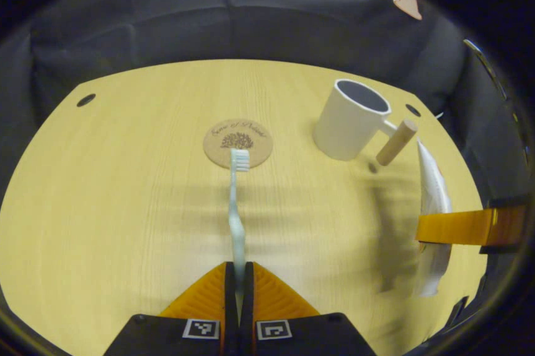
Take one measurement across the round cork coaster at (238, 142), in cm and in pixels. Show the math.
Real span ≈ 8.9 cm
Opposite edges: (203, 145), (272, 141)
Span in pixels = √((272 - 203)² + (145 - 141)²) = 69 px
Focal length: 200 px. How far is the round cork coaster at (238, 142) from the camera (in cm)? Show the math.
Depth = focal length · real span / span in pixels = 200 · 8.9 / 69 = 25.8 cm
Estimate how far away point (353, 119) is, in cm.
18.4
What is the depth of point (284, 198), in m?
0.21
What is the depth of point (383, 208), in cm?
20.4
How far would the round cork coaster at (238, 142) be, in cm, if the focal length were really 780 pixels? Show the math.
Depth = focal length · real span / span in pixels = 780 · 8.9 / 69 = 100.6 cm
